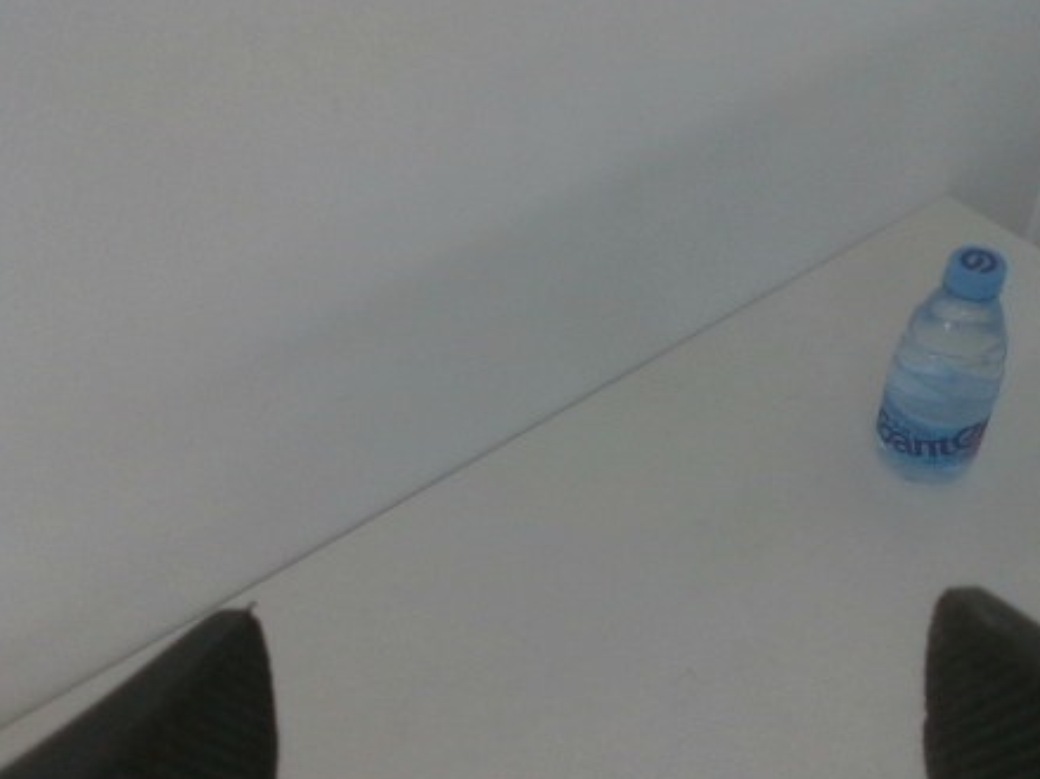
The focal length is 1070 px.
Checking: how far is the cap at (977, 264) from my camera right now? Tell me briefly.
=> 23.7 inches or so.
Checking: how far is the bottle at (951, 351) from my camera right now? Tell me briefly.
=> 24.1 inches or so.
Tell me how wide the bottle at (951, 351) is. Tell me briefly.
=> About 2.4 inches across.
